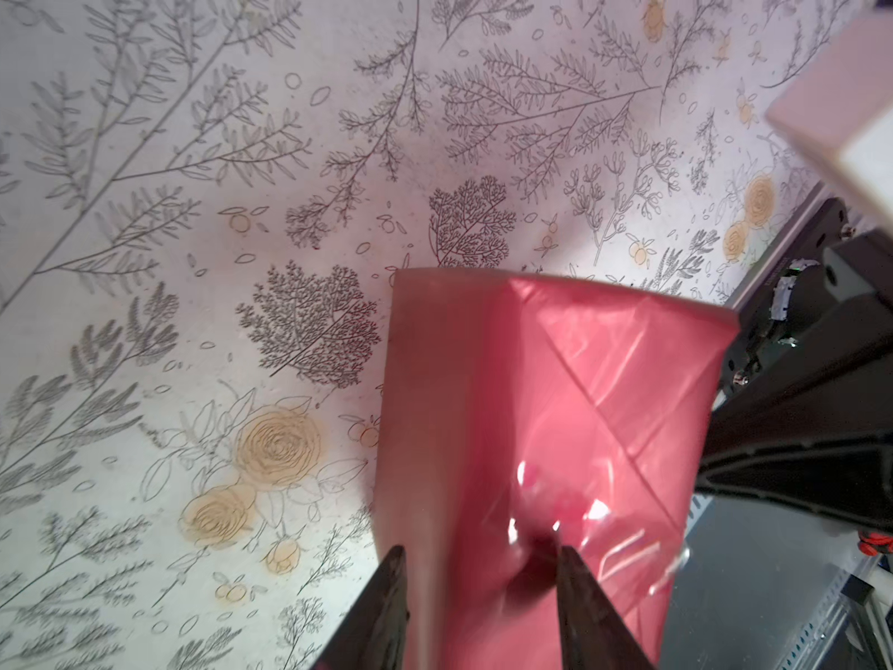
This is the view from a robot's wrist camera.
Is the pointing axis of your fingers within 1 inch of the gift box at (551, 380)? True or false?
False

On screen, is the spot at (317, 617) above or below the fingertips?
Below

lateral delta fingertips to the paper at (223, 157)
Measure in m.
Left by 0.109 metres

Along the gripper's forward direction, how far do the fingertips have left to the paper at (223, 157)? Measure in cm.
11.7 centimetres

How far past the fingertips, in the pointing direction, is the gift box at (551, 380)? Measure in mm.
16 millimetres

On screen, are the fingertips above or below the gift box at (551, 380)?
Below

